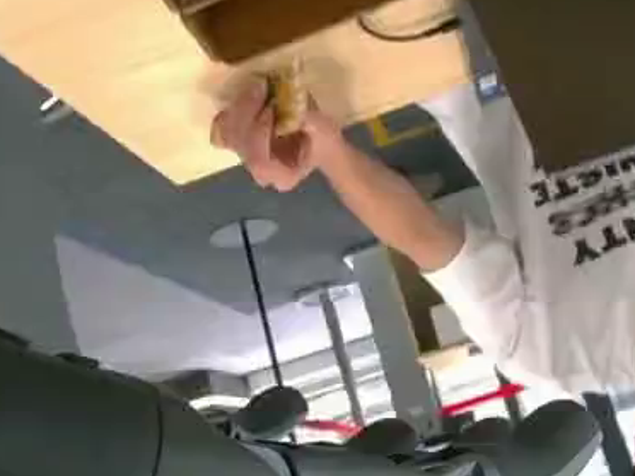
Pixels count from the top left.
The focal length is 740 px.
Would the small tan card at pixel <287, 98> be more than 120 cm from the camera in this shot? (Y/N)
N.

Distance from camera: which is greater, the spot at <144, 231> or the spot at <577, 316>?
The spot at <144, 231>.

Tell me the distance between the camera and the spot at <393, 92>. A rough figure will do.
73 cm.

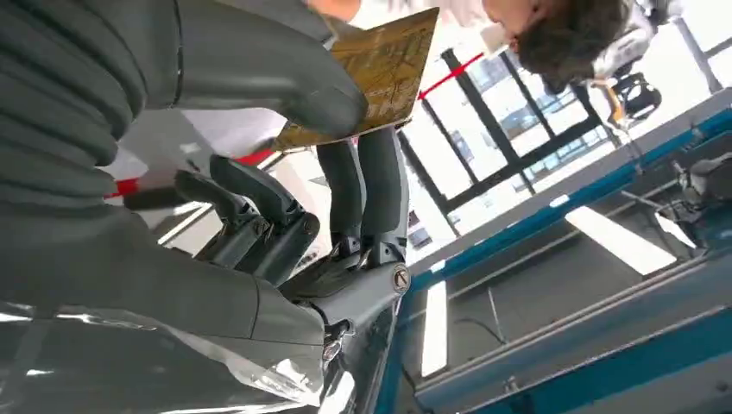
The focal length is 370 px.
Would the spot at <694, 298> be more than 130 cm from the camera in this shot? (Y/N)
Y.

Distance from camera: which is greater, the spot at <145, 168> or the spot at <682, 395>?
The spot at <682, 395>.

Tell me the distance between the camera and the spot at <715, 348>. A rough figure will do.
153 cm.

